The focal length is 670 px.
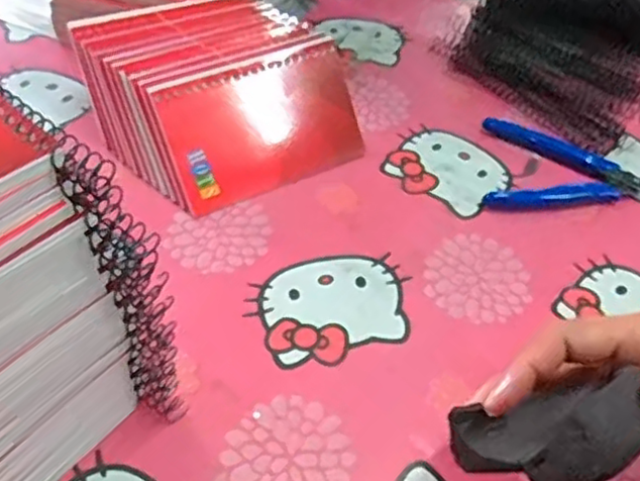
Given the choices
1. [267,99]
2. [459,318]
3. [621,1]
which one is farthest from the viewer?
[621,1]

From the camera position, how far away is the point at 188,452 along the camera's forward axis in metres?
0.319

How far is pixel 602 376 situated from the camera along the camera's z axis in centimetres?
28.8

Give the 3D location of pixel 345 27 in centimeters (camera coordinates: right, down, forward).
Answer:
(2.2, -18.3, 58.4)

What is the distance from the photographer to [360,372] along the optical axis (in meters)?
0.358

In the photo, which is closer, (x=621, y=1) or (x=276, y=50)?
(x=276, y=50)

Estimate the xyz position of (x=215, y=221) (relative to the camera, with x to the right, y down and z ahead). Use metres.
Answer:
(-0.065, -0.012, 0.420)

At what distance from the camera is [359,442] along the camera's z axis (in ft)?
1.091

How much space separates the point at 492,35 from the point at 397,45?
7.8cm

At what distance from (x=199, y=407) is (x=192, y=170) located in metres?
0.153

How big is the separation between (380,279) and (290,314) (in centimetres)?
6.0

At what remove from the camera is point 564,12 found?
0.581m

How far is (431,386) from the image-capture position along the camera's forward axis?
1.163ft

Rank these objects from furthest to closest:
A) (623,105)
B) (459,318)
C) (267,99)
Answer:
(623,105) > (267,99) > (459,318)

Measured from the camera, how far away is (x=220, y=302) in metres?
0.380

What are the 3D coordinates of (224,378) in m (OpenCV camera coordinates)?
(-0.049, 0.071, 0.347)

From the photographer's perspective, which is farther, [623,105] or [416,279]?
[623,105]

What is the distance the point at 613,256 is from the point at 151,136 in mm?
299

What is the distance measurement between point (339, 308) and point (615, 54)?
0.352 m

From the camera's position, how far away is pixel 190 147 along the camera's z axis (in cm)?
41.9

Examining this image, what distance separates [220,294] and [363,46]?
0.282 metres

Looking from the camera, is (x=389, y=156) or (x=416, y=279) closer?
(x=416, y=279)

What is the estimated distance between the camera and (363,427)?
0.337 metres
